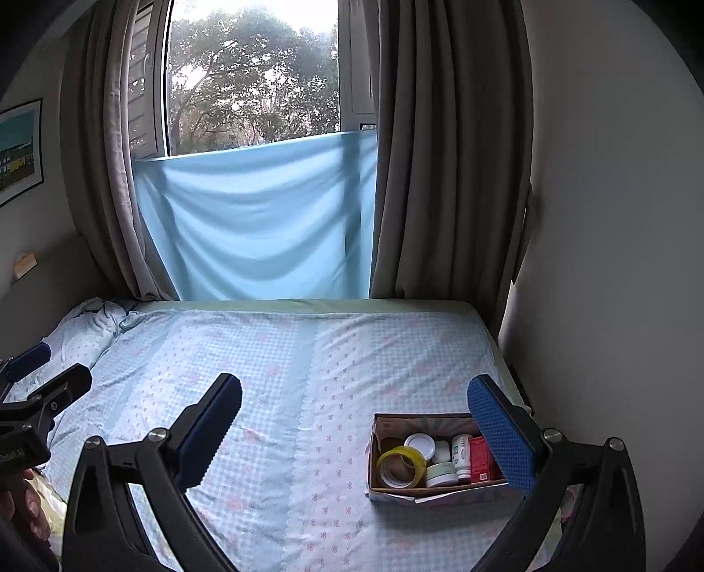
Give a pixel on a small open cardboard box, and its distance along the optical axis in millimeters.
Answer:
[387,427], 534 millimeters

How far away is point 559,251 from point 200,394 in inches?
44.85

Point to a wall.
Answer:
(616, 264)

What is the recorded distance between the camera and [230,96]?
825 mm

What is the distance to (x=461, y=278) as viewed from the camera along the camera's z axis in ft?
3.313

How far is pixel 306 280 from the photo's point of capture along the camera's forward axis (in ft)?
4.110

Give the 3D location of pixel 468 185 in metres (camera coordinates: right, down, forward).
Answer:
(0.390, -0.385, 0.786)

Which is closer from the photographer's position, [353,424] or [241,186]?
[353,424]

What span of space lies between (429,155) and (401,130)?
0.118m

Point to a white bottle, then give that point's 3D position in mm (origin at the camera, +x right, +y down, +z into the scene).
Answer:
(462, 453), at (231, 321, 465)

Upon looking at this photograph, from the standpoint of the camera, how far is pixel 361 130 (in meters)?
0.889

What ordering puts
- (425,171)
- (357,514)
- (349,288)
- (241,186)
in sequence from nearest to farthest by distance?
(357,514)
(425,171)
(241,186)
(349,288)

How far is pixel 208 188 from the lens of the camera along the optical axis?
998mm

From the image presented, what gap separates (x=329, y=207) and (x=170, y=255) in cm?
88.2

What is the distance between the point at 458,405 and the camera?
62.0cm

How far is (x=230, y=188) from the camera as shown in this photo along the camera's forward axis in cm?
100.6

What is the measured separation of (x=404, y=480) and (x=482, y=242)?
82.7 centimetres

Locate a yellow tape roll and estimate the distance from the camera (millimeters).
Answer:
(401,467), 497 millimeters

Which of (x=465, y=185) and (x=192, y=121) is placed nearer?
(x=465, y=185)

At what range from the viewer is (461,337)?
2.690 feet

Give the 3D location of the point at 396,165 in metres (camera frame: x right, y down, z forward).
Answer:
(0.138, -0.423, 0.765)
